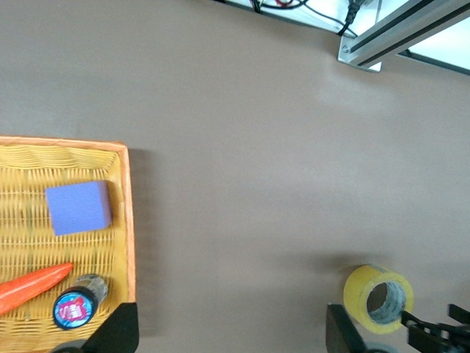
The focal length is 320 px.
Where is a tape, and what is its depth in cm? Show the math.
Position in the image: (382, 320)
Edge pixels: (359, 322), (395, 272)
Span in pixels = sqrt((395 - 359)**2 + (322 - 272)**2) = 62 px
Actual span ~ 10.0 cm
Depth = focal length * actual span / span in pixels = 320 * 10.0 / 62 = 51.6 cm
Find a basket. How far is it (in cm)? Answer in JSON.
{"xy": [22, 165], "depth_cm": 42.5}
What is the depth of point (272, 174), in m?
0.52
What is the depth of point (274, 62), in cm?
50.6
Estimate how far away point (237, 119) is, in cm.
49.9
